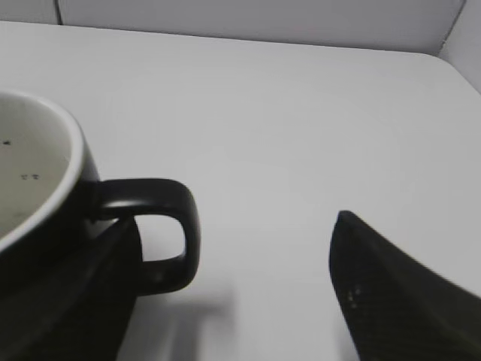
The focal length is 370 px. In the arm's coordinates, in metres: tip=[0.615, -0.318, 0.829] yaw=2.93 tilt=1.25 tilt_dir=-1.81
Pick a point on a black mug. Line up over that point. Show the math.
Black mug: at (46, 226)
Spot straight below the gripper: (226, 322)
Gap right in the picture ≈ -0.046 m
Gap up in the picture ≈ -0.018 m (measured parallel to the ground, though from here the point appears above the landing spot)
Picture right, in the arm's axes = (cos(yaw), sin(yaw)) = (cos(2.93), sin(2.93)) = (-0.978, 0.210)
Picture up, in the arm's axes = (-sin(yaw), cos(yaw)) = (-0.210, -0.978)
Move = gap right * picture right + gap up * picture up = -0.046 * (-0.978, 0.210) + (-0.018) * (-0.210, -0.978) = (0.049, 0.008) m
Target = tip + move = (0.615, -0.318) + (0.049, 0.008) = (0.664, -0.310) m
Distance to move = sqrt(0.049^2 + 0.008^2) = 0.050 m
Lined up before moving (within 0.02 m)? 0.050 >= 0.02, so no
